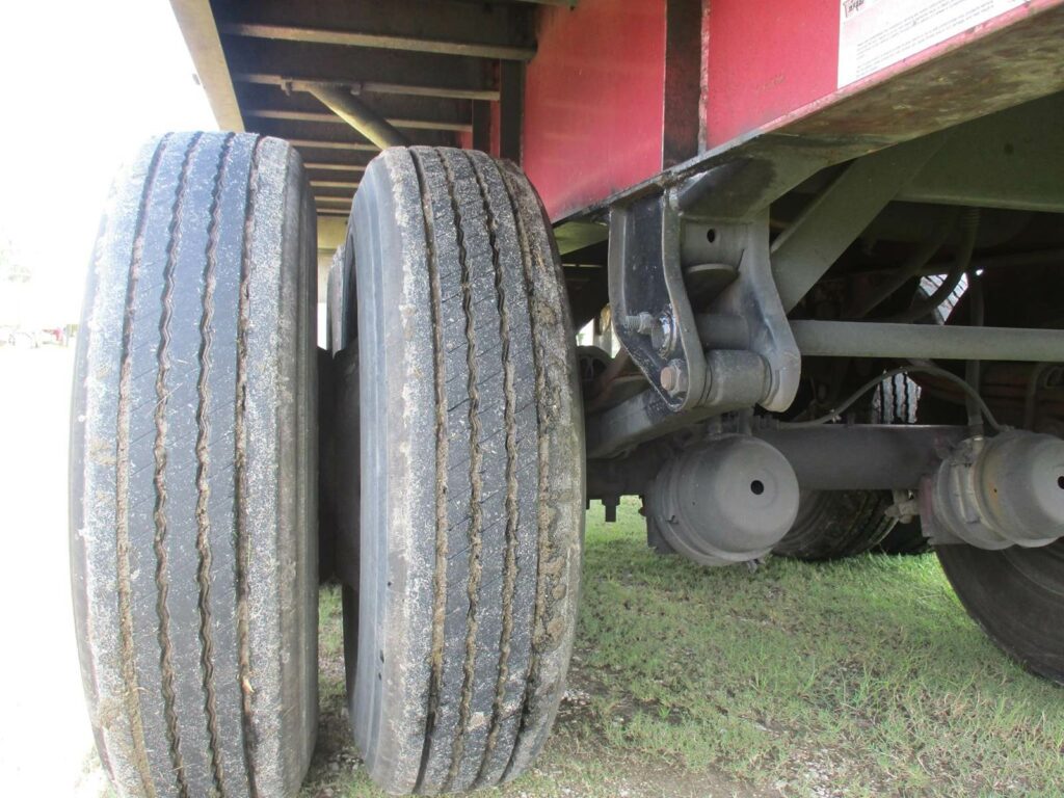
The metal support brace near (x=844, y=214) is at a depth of 1.81 metres.
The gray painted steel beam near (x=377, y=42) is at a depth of 2.51 metres.
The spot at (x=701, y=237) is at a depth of 1.78 metres.
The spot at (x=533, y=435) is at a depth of 1.75 metres.
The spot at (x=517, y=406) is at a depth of 1.74 metres.
